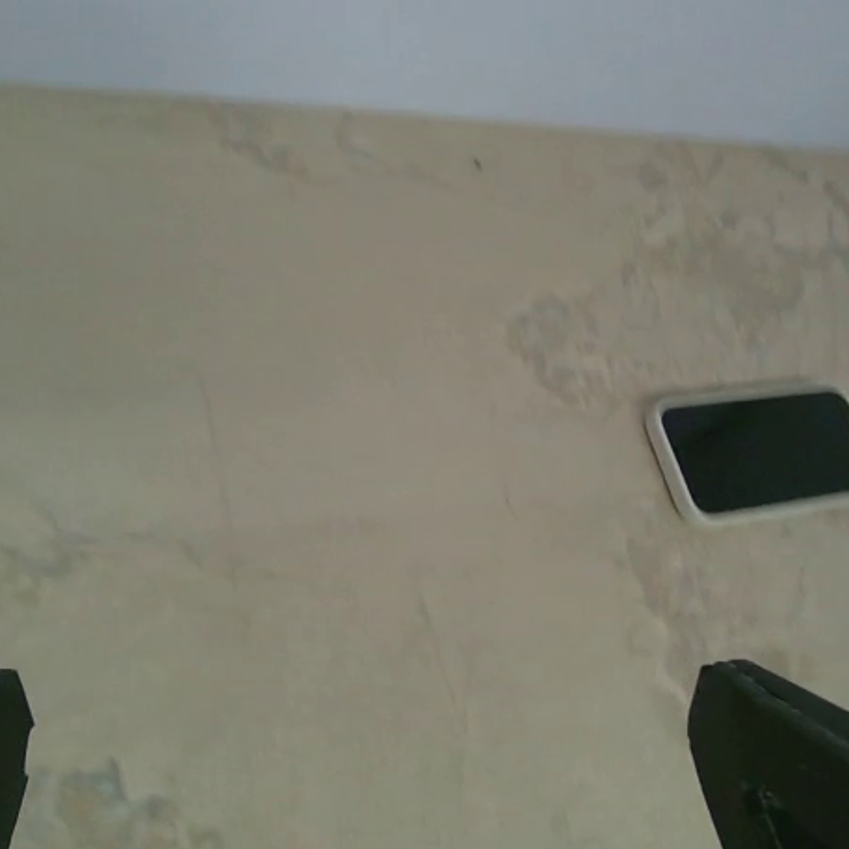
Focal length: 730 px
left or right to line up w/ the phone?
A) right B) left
A)
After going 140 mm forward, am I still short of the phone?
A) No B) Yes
B)
